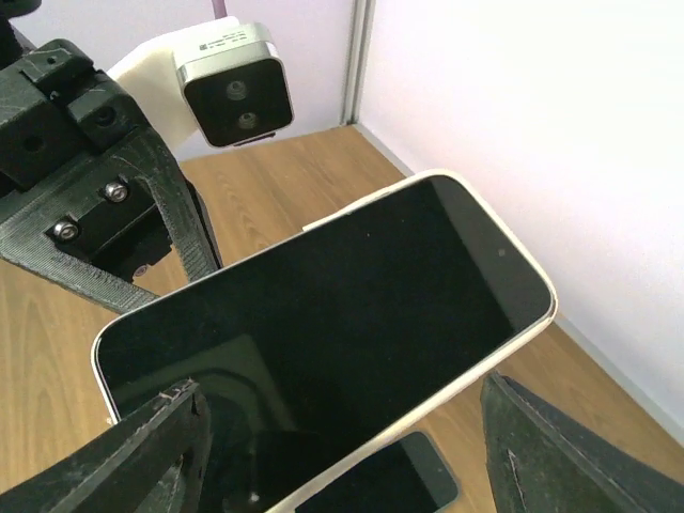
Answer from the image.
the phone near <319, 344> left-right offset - 0.8 centimetres to the left
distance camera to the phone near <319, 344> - 13.1 centimetres
